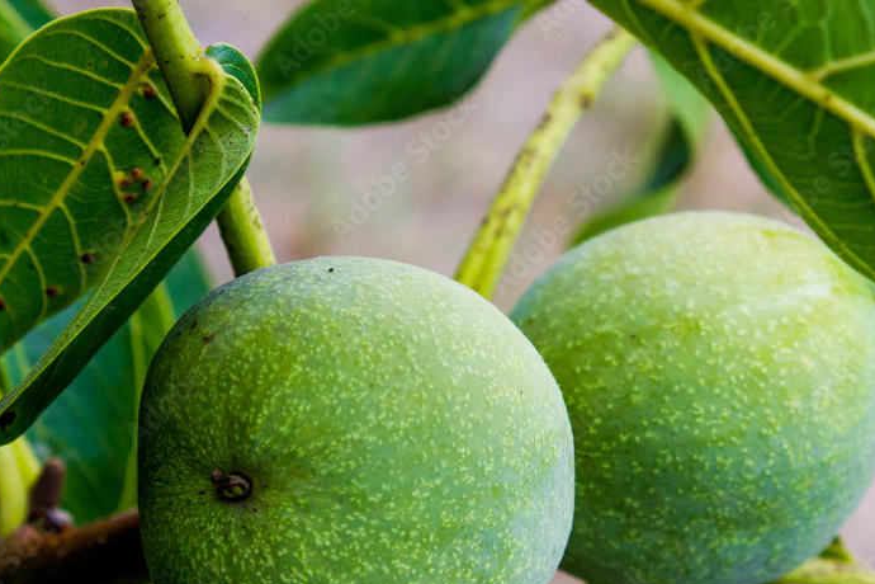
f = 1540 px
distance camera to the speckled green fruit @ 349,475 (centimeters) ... 15.5
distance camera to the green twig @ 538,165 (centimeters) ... 21.0
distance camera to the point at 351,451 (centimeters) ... 15.5
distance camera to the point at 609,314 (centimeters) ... 19.2
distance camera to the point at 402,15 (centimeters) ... 25.2
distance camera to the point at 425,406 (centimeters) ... 15.6
